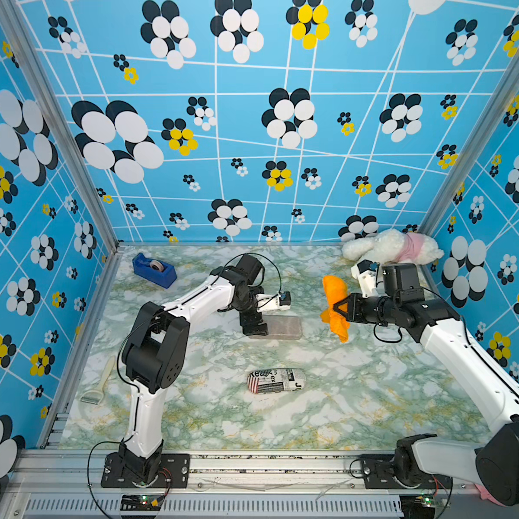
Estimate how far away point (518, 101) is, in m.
0.807
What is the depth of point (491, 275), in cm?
89.8
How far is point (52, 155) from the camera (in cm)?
89.6
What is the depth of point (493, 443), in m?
0.424
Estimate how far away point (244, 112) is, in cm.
89.5
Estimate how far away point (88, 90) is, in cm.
84.2
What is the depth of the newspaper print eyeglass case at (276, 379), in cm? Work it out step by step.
Edge pixels: (247, 382), (304, 376)
True span: about 15.5 cm
Span in pixels = sqrt((304 - 247)^2 + (382 - 376)^2) = 57 px
Focal length: about 320 px
Distance from the camera = focal length * true span / span in pixels = 320 * 15.5 / 57 = 87.0 cm
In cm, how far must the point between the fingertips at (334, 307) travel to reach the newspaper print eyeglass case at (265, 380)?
26.9
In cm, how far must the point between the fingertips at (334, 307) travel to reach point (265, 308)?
17.5
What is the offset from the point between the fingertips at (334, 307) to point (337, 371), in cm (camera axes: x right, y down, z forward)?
3.6, 19.4, 9.1
